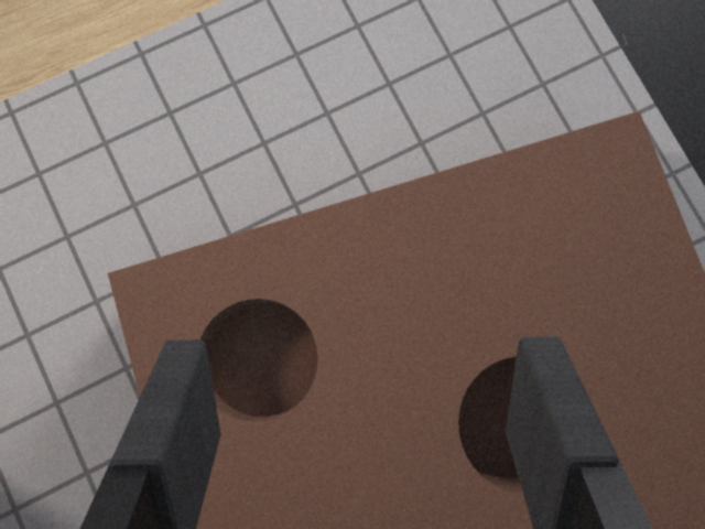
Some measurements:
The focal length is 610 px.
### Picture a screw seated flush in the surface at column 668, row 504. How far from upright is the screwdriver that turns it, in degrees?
around 0°

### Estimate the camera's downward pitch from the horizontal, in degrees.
around 81°

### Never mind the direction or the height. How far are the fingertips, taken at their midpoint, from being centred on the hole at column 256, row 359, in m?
around 0.03 metres

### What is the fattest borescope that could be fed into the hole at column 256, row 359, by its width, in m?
around 0.04 metres

